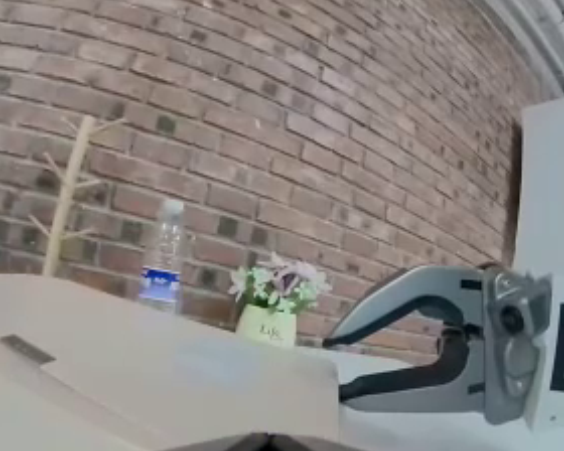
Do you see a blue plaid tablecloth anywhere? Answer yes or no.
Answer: no
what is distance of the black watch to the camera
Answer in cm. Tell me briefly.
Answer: This photo doesn't show any black watch.
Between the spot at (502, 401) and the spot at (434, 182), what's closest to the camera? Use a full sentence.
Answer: Between the spot at (502, 401) and the spot at (434, 182), the one that comes first in depth is the spot at (502, 401).
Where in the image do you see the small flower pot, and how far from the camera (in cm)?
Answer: (270, 294), 57.4 cm
